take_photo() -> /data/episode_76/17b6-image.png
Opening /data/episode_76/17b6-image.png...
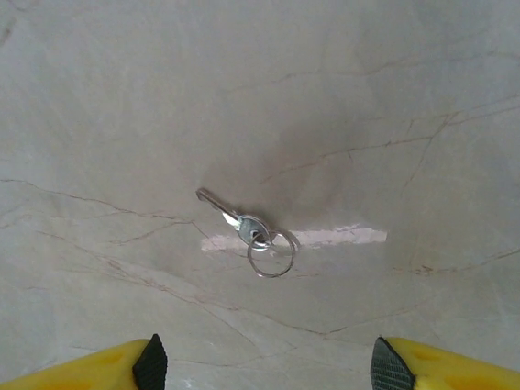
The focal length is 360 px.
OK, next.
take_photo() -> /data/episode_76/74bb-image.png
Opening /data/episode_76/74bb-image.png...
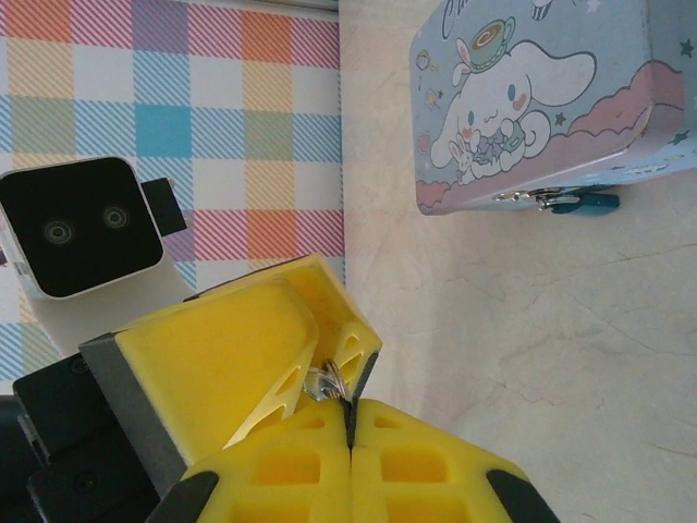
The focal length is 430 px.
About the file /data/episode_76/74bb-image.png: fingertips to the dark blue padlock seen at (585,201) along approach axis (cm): 15.4
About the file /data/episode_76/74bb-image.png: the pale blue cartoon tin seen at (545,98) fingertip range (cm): 16.7
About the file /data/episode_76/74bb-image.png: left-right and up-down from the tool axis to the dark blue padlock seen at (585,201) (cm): right: 12.9 and up: 0.1
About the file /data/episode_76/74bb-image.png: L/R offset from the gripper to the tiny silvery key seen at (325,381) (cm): left: 0.6
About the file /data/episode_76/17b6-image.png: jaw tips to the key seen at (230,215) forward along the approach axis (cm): 4.2
